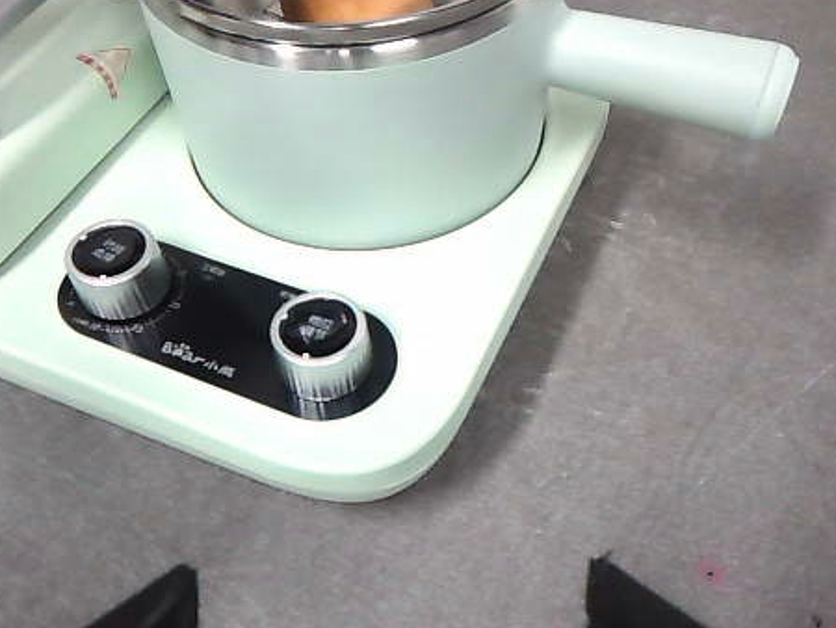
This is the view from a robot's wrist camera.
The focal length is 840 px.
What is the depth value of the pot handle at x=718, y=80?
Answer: 10.9 inches
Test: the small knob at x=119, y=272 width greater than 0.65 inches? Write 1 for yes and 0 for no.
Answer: 1
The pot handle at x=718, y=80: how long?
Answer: 3.1 inches
